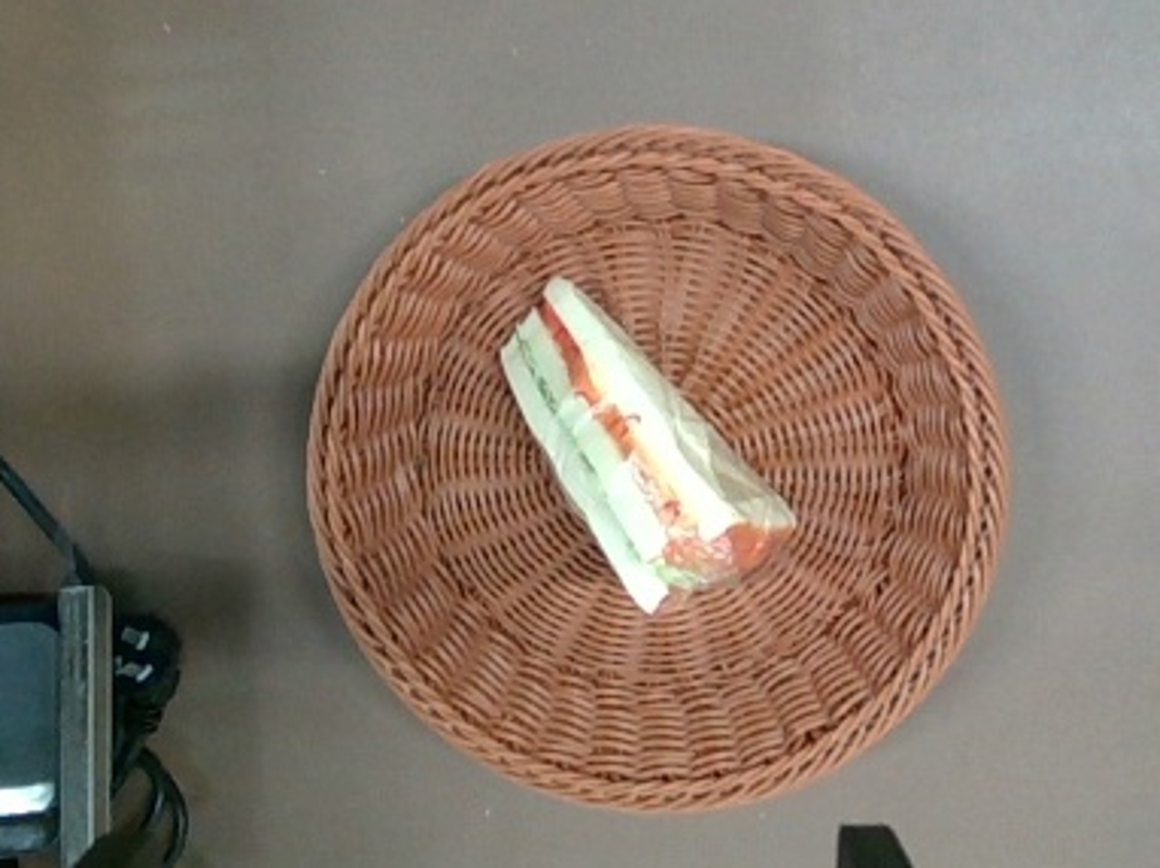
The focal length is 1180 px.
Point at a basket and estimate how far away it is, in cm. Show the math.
Location: (903, 626)
Edge pixels: (308, 470), (1006, 470)
Size in the image = 1006 − 308 = 698 px
True size ≈ 29.2 cm
Depth = focal length × true size / size in the image = 1180 × 29.2 / 698 = 49.4 cm
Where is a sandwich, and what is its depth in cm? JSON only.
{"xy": [639, 447], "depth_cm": 44.2}
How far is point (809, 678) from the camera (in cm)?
52.9
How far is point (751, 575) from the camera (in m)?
0.538
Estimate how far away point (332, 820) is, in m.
0.582
